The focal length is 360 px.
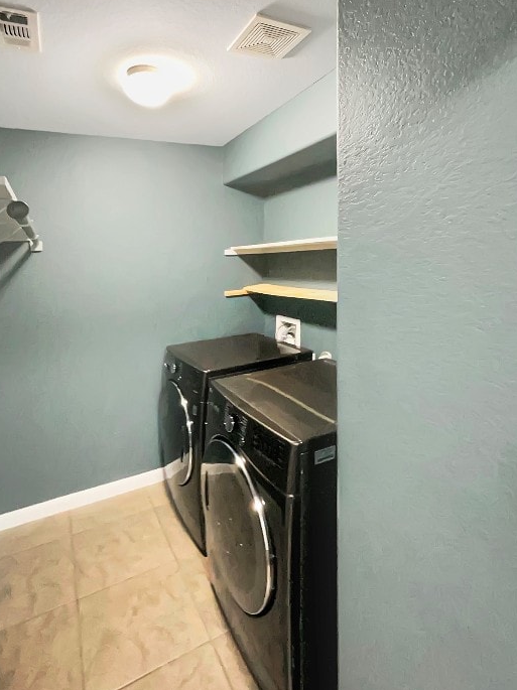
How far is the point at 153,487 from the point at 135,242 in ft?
5.50

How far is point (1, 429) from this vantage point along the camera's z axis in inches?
80.6

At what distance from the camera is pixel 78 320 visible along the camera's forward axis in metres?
2.18

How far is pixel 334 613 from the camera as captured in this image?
116cm

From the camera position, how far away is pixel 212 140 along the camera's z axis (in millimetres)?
2268

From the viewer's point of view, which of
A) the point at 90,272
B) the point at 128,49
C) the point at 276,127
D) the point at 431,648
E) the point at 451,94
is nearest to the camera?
the point at 451,94

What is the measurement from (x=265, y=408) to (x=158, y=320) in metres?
1.39

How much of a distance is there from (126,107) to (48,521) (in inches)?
93.6

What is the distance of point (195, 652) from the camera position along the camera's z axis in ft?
4.90

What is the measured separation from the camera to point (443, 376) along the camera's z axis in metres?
0.63

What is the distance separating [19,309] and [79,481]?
3.77ft

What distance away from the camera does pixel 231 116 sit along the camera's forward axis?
1.88 m

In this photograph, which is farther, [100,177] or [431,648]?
[100,177]

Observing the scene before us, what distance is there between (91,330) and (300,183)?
1.61 meters

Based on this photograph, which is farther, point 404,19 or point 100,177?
point 100,177

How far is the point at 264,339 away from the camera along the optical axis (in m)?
2.44

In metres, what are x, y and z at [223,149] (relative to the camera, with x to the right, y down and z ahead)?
(-0.24, -1.34, 2.42)

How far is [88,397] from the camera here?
2277 millimetres

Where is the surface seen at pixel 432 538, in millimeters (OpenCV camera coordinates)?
(317, 352, 682)

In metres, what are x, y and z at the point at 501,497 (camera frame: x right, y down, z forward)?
(0.37, 0.23, 0.57)

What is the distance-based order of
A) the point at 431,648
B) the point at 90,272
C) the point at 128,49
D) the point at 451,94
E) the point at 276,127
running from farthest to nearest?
the point at 90,272
the point at 276,127
the point at 128,49
the point at 431,648
the point at 451,94

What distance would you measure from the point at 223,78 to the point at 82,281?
1.37 meters

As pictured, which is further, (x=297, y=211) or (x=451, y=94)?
(x=297, y=211)
